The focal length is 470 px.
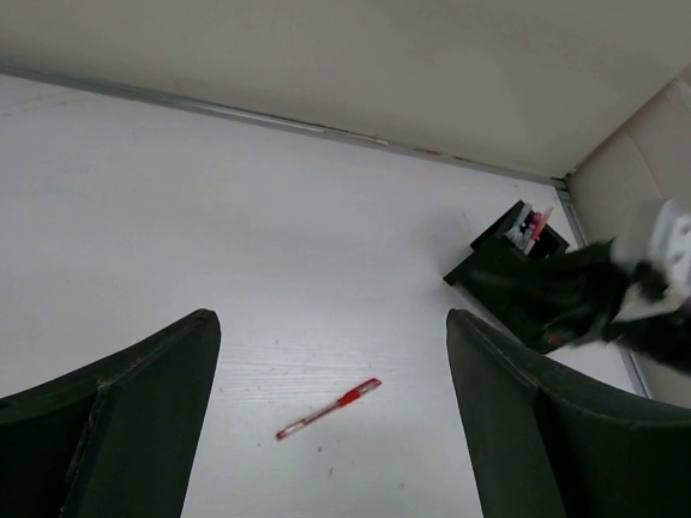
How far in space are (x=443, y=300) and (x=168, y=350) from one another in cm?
63.7

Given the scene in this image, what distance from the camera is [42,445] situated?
64 mm

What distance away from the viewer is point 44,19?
598 millimetres

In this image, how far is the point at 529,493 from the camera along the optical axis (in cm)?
8.2

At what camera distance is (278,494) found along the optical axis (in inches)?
19.42

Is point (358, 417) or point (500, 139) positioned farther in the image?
point (500, 139)

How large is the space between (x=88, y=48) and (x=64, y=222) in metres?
0.257

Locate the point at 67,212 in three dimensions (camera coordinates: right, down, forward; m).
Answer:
(-0.331, -0.055, 0.559)

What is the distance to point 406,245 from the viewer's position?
2.427 feet

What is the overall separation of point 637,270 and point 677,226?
0.119ft

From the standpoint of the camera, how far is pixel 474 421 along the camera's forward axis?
0.117 metres

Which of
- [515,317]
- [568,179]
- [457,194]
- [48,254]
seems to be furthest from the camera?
[568,179]

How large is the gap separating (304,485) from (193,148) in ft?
1.554

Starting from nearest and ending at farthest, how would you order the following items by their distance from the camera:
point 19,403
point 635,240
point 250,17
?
point 19,403 → point 635,240 → point 250,17

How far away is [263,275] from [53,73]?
406mm

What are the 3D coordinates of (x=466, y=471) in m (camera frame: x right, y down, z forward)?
(0.153, 0.271, 0.587)

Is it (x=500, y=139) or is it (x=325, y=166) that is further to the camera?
(x=500, y=139)

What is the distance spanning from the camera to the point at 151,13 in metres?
0.608

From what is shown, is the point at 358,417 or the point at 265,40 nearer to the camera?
the point at 358,417

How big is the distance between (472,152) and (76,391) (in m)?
0.923

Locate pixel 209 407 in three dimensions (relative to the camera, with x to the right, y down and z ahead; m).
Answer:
(-0.149, 0.162, 0.511)

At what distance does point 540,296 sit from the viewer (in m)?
0.388

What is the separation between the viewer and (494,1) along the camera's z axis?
65.4 cm
